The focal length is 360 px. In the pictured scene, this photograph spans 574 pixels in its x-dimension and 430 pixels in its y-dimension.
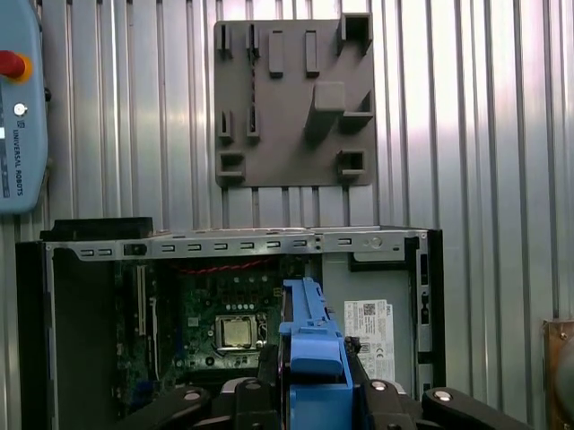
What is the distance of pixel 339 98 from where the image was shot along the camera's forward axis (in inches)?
12.70

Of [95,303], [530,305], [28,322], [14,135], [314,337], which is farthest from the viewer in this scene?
[530,305]

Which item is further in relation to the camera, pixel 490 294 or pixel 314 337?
pixel 490 294

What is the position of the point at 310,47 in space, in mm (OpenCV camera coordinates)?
(30, -220, 451)

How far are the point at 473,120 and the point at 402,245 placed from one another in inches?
10.76

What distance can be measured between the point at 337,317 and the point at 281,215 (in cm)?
18.7

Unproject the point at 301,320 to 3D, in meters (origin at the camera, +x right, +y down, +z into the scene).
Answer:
(0.007, 0.048, 0.167)

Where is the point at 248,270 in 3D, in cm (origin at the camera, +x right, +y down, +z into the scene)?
(-4.8, 6.6, 45.0)

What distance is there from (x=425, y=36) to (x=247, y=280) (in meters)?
0.399

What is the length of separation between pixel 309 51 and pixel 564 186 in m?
0.381

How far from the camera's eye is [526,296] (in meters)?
0.467

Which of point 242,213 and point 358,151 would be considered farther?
point 242,213

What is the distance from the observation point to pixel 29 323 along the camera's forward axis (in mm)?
295

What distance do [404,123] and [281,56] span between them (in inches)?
7.19

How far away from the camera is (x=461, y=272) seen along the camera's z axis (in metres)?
0.468

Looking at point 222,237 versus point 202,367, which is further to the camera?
point 202,367

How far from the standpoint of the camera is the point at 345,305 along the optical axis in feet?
1.023

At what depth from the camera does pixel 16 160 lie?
0.424 m

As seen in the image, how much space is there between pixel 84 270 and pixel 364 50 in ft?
1.384

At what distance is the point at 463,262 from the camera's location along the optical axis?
1.534ft

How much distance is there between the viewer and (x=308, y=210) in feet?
1.528

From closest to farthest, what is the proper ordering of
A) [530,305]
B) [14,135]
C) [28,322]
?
[28,322]
[14,135]
[530,305]

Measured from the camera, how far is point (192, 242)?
0.971ft
